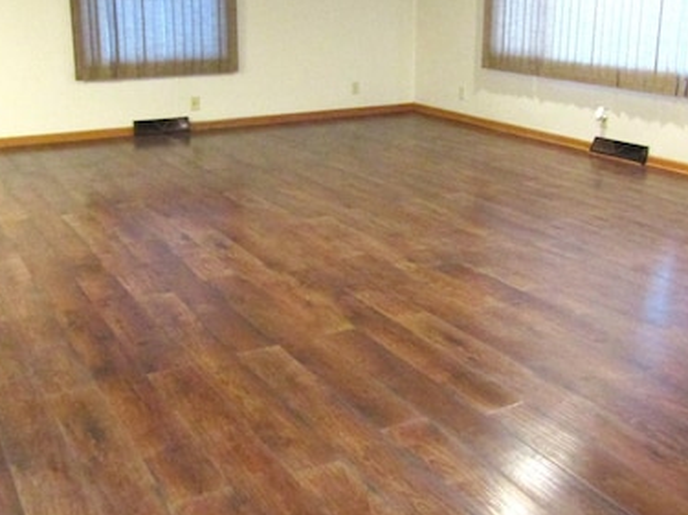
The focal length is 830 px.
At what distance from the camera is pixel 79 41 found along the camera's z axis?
622 cm

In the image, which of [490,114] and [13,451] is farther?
[490,114]

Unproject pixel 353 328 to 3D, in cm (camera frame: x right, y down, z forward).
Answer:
(3, 26, 306)

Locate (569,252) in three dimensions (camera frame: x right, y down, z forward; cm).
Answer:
(106, -3, 394)

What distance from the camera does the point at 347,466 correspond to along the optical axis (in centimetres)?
222

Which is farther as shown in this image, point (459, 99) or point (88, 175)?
point (459, 99)

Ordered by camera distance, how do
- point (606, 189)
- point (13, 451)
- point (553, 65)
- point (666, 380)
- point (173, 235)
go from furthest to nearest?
point (553, 65) > point (606, 189) > point (173, 235) > point (666, 380) > point (13, 451)

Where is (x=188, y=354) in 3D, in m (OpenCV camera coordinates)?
(-0.53, 0.33, 2.85)

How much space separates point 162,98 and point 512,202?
3252 millimetres

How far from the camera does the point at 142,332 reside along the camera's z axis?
3017mm

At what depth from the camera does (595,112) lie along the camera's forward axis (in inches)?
239

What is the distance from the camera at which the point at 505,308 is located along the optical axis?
3.26 meters

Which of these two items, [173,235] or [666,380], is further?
[173,235]

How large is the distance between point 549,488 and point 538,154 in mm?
4270

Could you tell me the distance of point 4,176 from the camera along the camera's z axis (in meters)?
5.34

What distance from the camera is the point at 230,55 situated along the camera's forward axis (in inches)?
269

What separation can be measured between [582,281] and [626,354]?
723 mm

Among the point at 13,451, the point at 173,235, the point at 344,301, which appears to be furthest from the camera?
the point at 173,235

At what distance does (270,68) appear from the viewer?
7.09 meters

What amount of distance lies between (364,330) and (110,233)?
1707 millimetres

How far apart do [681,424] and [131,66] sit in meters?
5.20

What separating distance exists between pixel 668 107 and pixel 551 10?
1241mm

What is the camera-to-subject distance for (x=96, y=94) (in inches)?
254
